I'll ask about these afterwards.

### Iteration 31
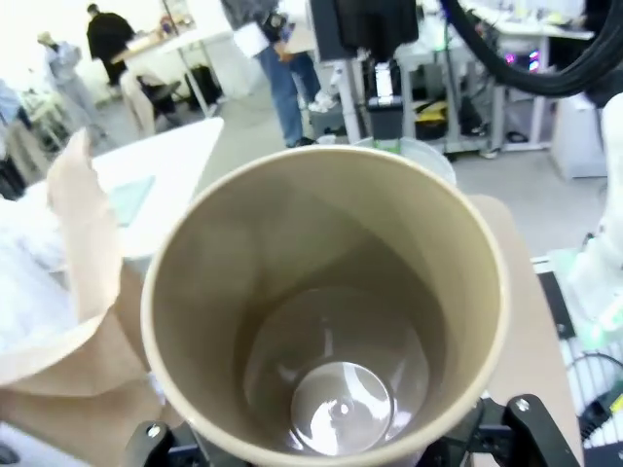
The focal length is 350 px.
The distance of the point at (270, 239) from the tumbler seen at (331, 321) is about five centimetres.
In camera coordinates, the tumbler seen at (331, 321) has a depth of sixteen centimetres.

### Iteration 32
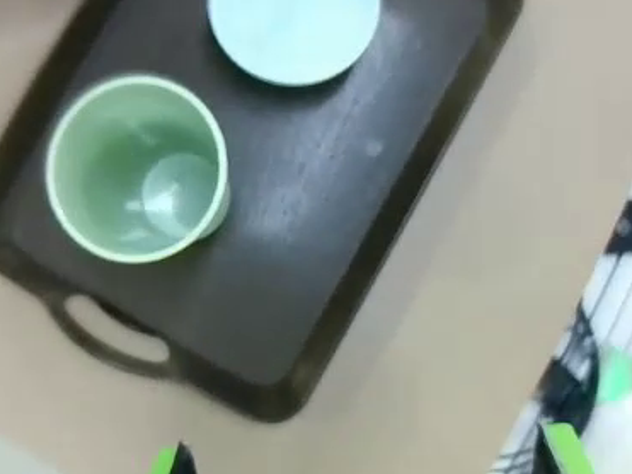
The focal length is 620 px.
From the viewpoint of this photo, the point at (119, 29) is forty-four centimetres away.
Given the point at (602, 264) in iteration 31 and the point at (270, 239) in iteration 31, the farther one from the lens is the point at (602, 264) in iteration 31.
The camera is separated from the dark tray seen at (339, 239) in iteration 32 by forty-five centimetres.

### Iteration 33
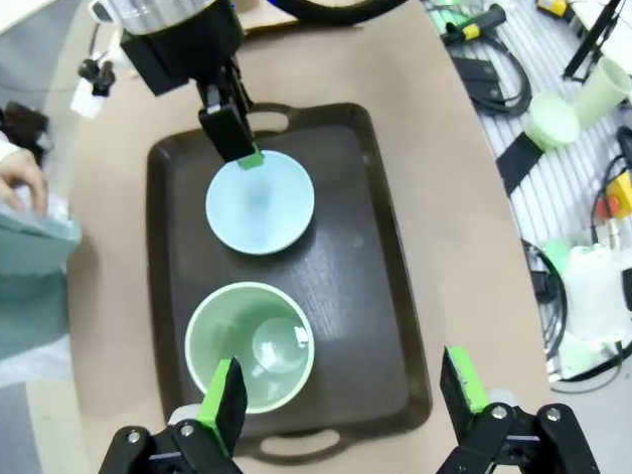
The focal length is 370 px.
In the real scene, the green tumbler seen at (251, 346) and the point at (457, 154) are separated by thirty-four centimetres, point to point.
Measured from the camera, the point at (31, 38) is one hundred seventy-five centimetres away.
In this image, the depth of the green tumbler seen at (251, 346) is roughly thirty-seven centimetres.
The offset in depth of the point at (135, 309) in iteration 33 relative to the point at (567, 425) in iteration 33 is thirty-three centimetres.
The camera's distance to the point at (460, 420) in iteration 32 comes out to forty-five centimetres.
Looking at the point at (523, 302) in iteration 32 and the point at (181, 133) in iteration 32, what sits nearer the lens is the point at (181, 133) in iteration 32.
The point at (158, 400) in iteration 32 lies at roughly forty-four centimetres from the camera.
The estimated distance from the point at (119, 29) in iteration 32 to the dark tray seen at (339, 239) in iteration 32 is twenty-three centimetres.
